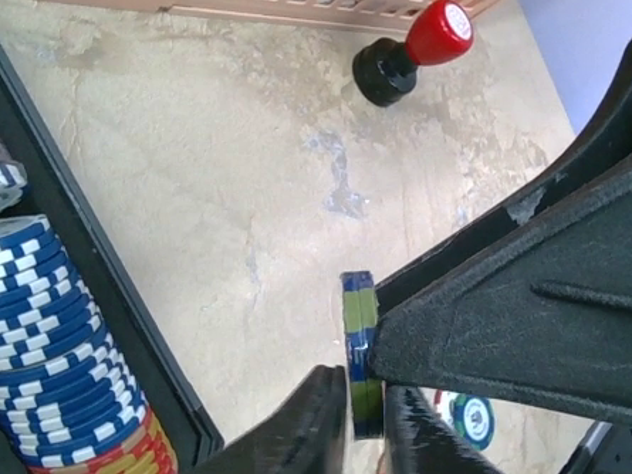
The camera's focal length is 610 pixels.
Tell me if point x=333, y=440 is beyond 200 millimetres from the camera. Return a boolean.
False
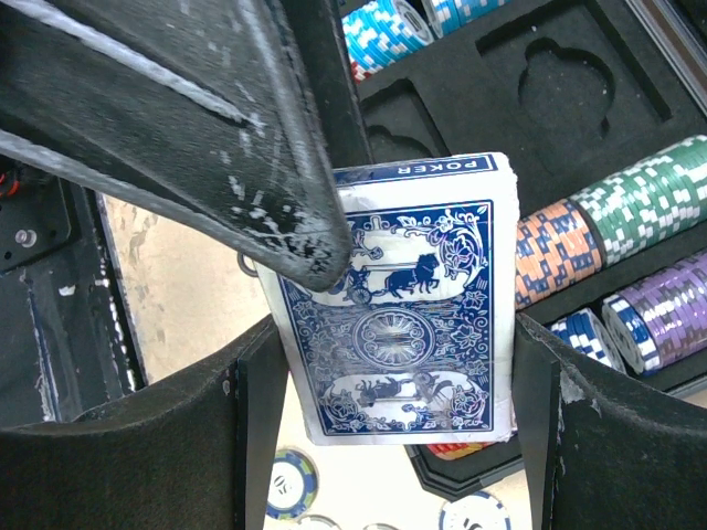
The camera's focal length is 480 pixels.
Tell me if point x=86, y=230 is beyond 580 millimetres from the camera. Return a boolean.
False
